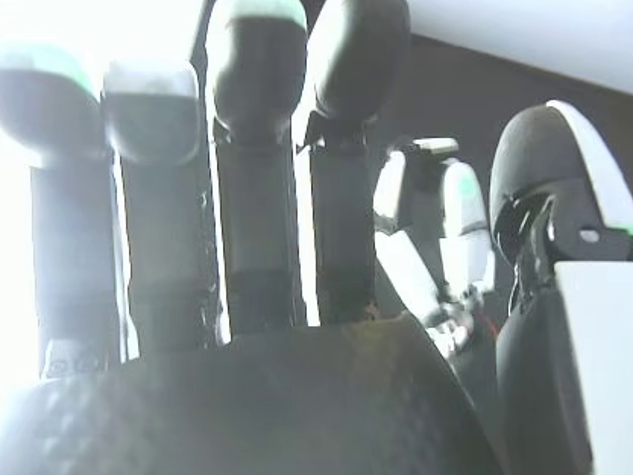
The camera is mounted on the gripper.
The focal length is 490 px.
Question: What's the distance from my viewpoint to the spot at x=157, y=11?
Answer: ~527mm

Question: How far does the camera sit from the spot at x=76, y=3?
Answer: ~476mm

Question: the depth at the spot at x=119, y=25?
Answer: ~506mm

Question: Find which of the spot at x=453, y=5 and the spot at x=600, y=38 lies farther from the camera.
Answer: the spot at x=453, y=5

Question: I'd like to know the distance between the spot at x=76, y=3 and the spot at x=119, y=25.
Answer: ~41mm

